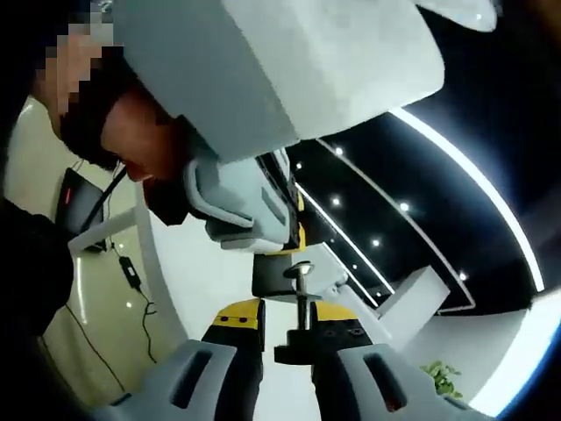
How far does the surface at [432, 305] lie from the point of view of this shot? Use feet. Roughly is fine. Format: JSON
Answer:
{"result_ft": 7}
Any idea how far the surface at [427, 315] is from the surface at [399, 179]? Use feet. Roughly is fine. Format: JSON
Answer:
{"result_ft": 8}
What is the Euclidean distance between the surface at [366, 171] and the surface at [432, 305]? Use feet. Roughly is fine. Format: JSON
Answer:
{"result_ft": 9}
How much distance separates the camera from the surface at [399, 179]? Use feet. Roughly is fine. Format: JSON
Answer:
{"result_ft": 9}
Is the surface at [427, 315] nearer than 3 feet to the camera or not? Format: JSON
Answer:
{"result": false}
